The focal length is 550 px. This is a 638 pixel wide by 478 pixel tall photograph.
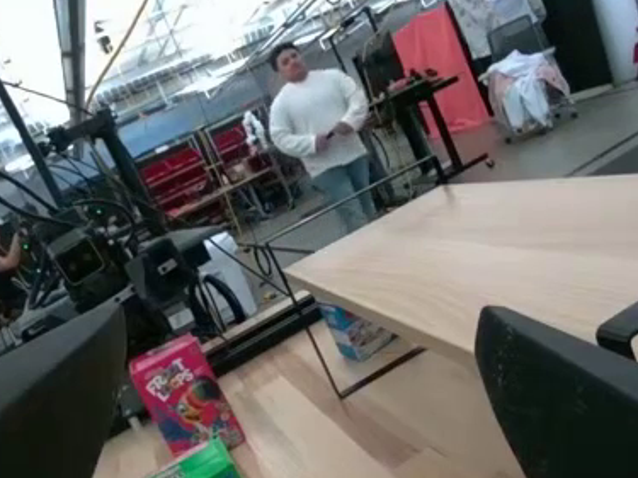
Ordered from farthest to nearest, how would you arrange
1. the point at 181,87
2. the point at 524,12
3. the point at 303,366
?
the point at 524,12 > the point at 181,87 > the point at 303,366

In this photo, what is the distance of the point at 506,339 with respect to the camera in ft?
0.33

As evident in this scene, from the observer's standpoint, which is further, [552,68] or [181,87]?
[552,68]

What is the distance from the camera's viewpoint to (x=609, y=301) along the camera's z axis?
24.7 centimetres

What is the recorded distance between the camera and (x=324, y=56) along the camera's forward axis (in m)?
5.01

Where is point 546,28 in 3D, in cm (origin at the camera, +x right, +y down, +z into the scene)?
(204.2, -191.7, 524.3)

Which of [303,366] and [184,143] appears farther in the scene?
[184,143]

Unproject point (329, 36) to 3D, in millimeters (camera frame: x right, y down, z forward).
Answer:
(74, -1786, 4889)

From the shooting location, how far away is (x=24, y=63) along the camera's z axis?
12.458 feet

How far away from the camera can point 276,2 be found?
4745 mm

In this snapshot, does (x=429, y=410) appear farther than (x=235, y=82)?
No

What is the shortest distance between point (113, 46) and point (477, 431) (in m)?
4.71

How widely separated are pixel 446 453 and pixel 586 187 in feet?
0.72

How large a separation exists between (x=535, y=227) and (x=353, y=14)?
4938 mm

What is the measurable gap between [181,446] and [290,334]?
29.2 centimetres

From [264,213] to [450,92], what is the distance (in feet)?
6.65

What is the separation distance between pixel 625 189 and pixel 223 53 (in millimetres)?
4742

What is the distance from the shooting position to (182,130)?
478.6 cm

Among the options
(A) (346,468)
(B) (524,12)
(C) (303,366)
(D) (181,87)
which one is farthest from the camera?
(B) (524,12)

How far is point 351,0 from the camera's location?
16.100 ft

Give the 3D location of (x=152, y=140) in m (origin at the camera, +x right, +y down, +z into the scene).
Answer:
(-1.479, -0.873, 4.727)

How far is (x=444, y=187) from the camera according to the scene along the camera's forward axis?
0.58 m

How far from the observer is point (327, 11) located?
4872 millimetres
